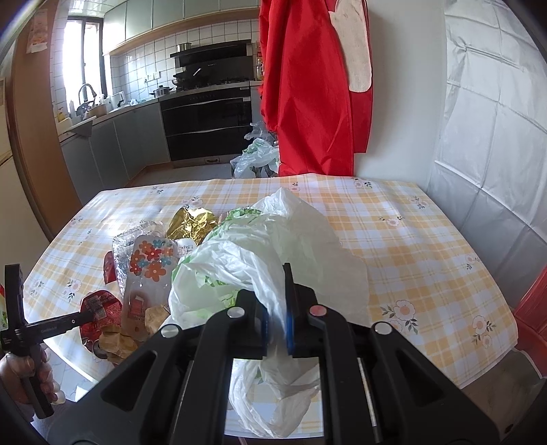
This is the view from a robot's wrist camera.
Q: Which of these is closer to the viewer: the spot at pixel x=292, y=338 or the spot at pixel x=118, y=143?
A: The spot at pixel x=292, y=338.
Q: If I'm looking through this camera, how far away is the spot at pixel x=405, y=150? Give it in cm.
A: ~53.4 centimetres.
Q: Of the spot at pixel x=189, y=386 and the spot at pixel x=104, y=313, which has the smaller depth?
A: The spot at pixel x=189, y=386.
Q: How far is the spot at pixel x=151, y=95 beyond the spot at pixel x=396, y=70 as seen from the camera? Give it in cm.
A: ~148.4 centimetres.
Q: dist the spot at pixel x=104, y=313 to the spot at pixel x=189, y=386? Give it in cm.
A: ~28.2 centimetres.
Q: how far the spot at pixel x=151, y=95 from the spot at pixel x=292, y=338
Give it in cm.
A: ~278.3 centimetres.
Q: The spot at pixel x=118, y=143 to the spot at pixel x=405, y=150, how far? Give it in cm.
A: ~205.8 centimetres.
